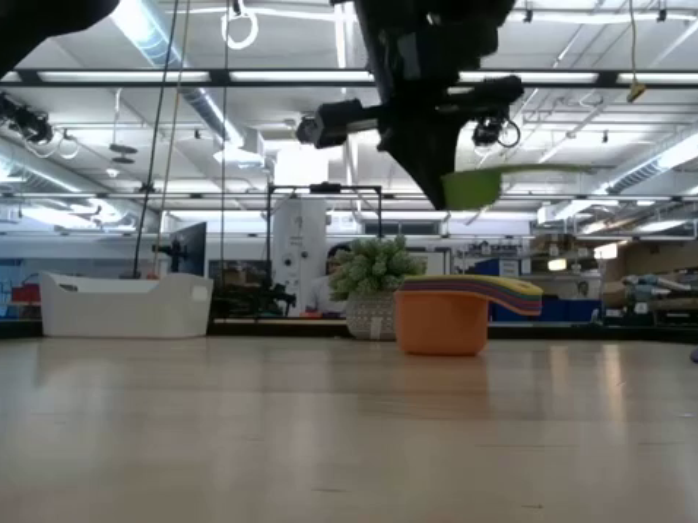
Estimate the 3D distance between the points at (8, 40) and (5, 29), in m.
0.010
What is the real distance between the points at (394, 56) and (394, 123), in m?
0.049
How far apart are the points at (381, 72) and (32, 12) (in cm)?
28.7
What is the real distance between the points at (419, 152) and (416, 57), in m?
0.077
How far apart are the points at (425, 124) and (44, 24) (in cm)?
33.2
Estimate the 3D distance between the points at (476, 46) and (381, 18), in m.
0.092
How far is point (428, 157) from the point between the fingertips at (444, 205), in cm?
4.3
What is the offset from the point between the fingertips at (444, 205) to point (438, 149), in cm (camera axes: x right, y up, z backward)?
-0.5, 4.7, 0.1
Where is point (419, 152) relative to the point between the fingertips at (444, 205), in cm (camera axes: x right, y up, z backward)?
-2.3, 4.1, 1.5
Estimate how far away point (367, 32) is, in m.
0.397
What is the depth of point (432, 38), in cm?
32.4
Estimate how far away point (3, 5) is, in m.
0.378
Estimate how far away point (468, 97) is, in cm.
40.6
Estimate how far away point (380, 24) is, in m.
0.385
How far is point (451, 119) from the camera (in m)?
0.383
